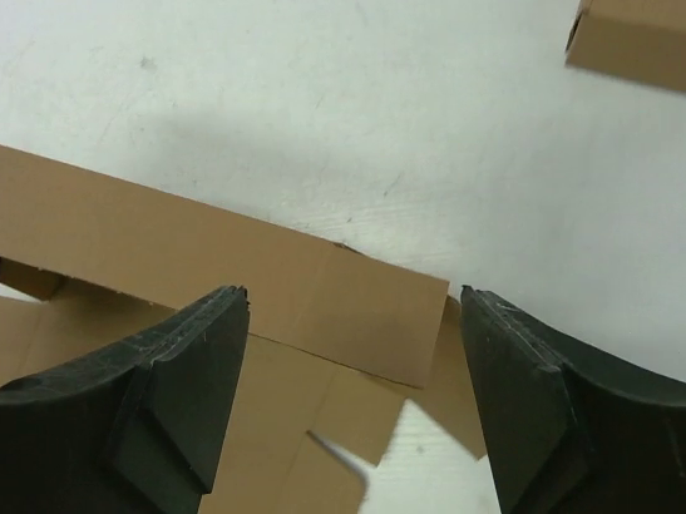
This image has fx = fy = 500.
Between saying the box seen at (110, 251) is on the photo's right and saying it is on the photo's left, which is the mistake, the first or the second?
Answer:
the first
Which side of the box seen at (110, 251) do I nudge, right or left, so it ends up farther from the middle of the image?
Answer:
right
